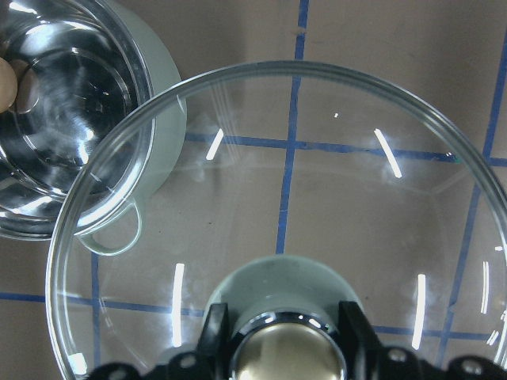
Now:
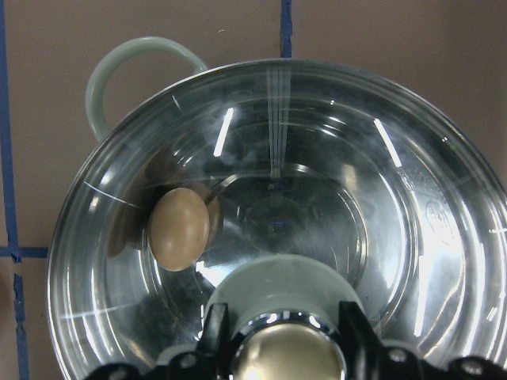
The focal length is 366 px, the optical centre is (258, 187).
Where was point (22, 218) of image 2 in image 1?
out of view
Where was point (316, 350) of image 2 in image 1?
moved
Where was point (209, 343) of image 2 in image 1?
on the gripper
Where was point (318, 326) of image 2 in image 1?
moved
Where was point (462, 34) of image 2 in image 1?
out of view
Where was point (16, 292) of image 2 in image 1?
out of view
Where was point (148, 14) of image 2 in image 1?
out of view
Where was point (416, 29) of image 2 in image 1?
out of view
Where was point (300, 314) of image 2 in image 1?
moved
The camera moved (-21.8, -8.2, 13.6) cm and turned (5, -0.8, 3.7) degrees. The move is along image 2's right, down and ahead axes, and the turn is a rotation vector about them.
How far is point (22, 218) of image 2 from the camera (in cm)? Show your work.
Same point in image 1: out of view, so can't triangulate
Estimated depth: about 32.7 cm
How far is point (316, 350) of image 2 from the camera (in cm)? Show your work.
Same point in image 1: it moved, so can't triangulate
Estimated depth: about 12.2 cm
